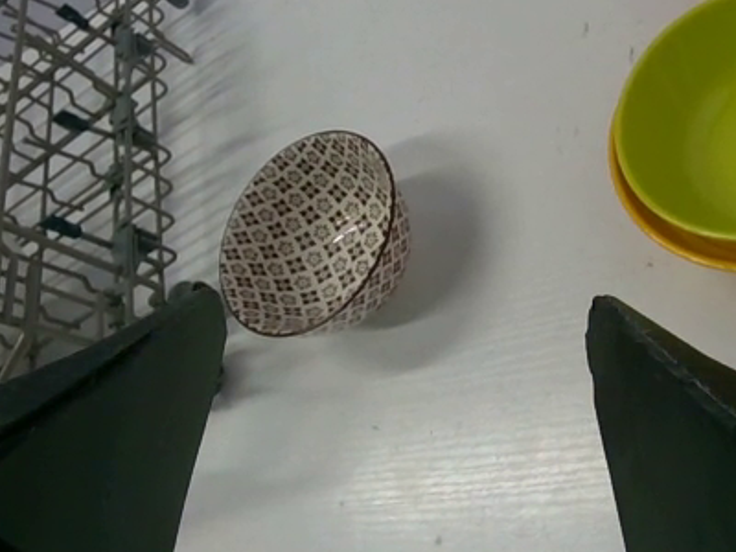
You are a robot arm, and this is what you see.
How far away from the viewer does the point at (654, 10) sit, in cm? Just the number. 37.5
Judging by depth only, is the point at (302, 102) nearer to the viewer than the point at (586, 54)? no
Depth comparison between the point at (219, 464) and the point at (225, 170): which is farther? point at (225, 170)
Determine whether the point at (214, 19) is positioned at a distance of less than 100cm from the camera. yes
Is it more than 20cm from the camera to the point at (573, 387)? yes
